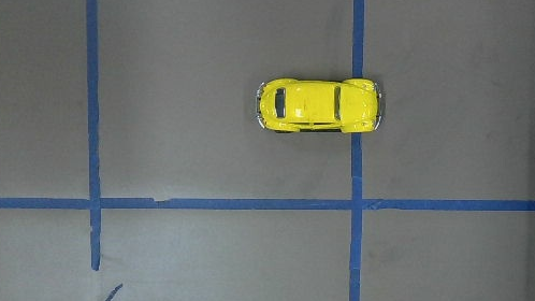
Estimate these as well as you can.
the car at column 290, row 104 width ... 43mm
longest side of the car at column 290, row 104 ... 114mm
